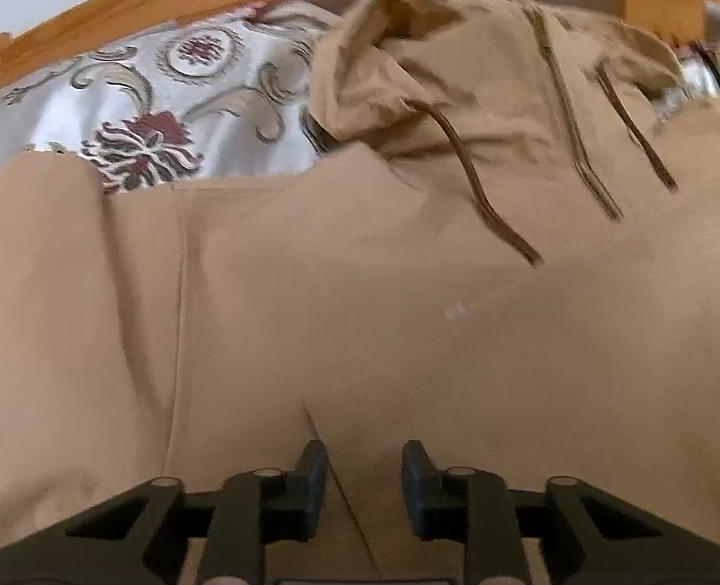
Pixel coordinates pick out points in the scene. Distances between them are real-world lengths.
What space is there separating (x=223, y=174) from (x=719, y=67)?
441 millimetres

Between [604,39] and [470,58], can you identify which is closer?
[470,58]

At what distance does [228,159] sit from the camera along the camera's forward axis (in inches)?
10.47

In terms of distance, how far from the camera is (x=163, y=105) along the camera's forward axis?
0.27 m

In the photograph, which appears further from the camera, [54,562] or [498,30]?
[498,30]

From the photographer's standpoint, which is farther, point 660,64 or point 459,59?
point 660,64

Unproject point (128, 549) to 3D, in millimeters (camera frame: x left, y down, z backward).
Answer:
(38, 41, -62)

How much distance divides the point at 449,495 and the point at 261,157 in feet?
0.77

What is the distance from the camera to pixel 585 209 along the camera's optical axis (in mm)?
222

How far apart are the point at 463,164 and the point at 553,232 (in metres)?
0.06

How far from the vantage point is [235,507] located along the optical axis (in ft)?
0.26

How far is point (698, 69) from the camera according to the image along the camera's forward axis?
316 millimetres

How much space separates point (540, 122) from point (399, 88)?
0.08 m

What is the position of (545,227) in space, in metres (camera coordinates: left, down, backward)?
(-0.089, -0.033, -0.214)

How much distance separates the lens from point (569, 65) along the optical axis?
241 millimetres

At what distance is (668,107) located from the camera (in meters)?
0.29

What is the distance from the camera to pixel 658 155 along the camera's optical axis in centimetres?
24.5
